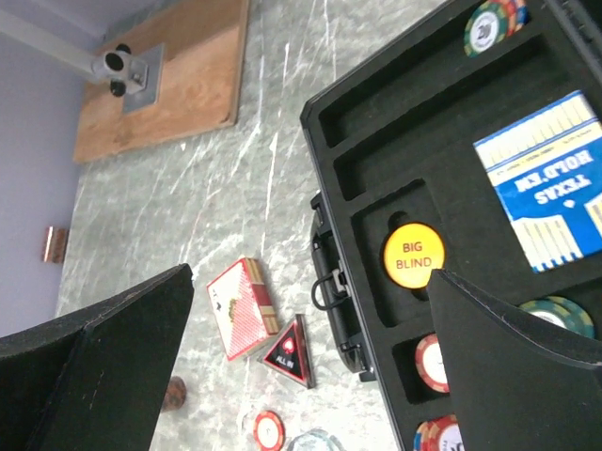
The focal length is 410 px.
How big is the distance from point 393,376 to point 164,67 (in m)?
0.562

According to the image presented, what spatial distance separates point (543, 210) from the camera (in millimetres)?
229

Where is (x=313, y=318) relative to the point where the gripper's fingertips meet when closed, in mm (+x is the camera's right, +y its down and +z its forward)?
(10, 73, 248)

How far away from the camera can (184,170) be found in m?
0.573

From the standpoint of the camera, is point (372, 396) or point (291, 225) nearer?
point (372, 396)

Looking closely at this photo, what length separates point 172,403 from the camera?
1.614ft

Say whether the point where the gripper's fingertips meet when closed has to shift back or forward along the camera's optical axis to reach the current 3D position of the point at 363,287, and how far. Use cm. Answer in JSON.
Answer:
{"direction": "forward", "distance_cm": 15.7}

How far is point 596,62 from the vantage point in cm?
22.9

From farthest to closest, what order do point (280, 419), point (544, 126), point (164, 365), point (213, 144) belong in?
point (213, 144)
point (280, 419)
point (544, 126)
point (164, 365)

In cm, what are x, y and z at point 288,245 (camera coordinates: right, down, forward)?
(-1.3, 2.1, 43.2)

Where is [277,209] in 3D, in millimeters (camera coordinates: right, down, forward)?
(-24, -18, 450)

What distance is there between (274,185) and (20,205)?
57.8cm

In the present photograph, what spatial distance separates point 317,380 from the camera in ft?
1.258

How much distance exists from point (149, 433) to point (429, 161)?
24.2 cm

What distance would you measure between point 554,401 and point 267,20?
53.6 centimetres

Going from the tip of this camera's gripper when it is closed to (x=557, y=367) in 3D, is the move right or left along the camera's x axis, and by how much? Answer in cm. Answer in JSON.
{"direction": "right", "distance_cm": 3.9}

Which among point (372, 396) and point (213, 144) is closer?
point (372, 396)

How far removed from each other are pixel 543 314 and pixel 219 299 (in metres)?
0.322

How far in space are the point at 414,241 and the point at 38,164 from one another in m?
0.768

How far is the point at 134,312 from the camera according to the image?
0.108 m

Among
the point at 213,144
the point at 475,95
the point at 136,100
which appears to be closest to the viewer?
the point at 475,95

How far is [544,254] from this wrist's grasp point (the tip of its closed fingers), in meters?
0.158

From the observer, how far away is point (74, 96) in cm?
83.4

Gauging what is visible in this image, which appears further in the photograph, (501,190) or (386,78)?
(386,78)

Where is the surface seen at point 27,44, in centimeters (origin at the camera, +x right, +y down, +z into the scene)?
(-36.5, -24.2, 56.1)

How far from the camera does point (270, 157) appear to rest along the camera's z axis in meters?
0.470

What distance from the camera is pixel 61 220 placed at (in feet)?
2.715
